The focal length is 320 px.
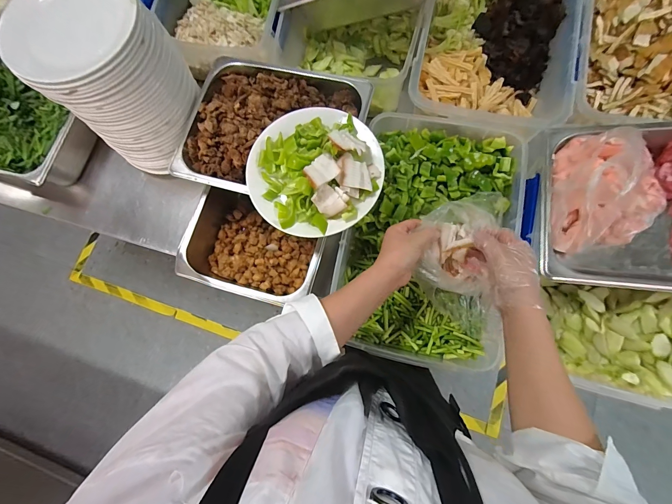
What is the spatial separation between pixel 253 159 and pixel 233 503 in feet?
1.49

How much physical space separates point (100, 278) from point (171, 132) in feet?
5.08

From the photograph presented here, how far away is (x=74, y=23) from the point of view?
0.56 metres

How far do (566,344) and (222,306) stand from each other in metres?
1.33

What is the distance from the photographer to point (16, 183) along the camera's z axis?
2.872 ft

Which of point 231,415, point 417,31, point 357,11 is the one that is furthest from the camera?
point 357,11

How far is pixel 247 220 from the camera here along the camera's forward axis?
0.66 metres

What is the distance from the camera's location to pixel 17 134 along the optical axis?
721mm

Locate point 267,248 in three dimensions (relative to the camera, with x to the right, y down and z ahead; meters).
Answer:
(-0.139, -0.008, 0.639)

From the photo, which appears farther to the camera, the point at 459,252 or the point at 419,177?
the point at 419,177

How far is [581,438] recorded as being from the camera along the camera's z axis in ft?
1.05

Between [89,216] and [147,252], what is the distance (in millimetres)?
976

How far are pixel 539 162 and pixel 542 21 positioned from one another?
31.6cm

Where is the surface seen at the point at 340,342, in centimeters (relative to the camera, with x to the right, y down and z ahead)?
(0.6, 11.6, 40.4)

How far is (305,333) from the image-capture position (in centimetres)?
36.7

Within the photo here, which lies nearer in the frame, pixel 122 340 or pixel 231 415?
pixel 231 415

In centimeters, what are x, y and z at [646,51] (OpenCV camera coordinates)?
(60.0, -38.7, 61.2)

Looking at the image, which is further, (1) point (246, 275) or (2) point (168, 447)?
(1) point (246, 275)

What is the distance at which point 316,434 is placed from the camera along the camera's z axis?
23.6cm

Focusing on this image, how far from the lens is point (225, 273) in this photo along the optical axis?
617 mm

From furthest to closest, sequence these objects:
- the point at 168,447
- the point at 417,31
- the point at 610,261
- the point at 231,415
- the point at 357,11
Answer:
the point at 357,11, the point at 417,31, the point at 610,261, the point at 231,415, the point at 168,447

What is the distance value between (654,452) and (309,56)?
1.71 meters

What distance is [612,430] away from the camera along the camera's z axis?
1.18 m
